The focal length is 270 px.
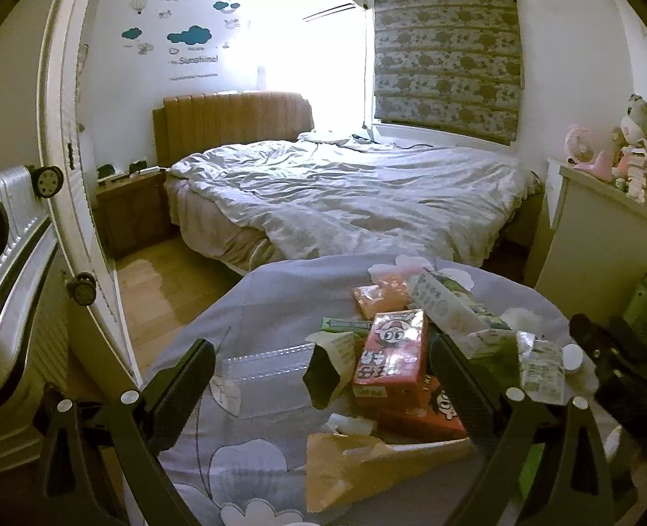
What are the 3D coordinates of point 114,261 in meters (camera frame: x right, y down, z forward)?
(-1.437, -0.014, 1.437)

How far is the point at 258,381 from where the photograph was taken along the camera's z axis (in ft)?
0.77

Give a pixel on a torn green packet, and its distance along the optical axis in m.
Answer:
(329, 367), 0.154 m

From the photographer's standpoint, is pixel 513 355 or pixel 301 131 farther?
pixel 301 131

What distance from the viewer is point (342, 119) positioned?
2340 mm

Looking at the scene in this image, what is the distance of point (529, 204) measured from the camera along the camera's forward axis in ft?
4.47

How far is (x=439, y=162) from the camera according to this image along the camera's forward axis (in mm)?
1502

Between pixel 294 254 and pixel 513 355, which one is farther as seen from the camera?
pixel 294 254

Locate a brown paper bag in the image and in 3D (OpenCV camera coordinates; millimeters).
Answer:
[355,467], at (21, 136, 140)

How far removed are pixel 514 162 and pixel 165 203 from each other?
2.31 m

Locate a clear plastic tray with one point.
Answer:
(263, 376)

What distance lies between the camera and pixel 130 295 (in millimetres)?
1187

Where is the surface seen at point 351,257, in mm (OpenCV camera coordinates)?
(44, -9, 427)

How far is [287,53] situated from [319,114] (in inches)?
30.81

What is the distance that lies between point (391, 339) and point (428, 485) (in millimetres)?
131

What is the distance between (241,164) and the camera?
5.744 ft

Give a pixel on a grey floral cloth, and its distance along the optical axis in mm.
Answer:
(250, 297), 331 mm

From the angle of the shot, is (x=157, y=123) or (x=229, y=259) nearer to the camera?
(x=229, y=259)

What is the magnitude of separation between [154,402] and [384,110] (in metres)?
2.39

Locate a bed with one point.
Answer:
(338, 192)

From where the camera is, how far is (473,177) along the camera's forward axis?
48.75 inches

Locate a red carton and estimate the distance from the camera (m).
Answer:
[392,354], 0.194 m

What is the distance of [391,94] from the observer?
6.071ft
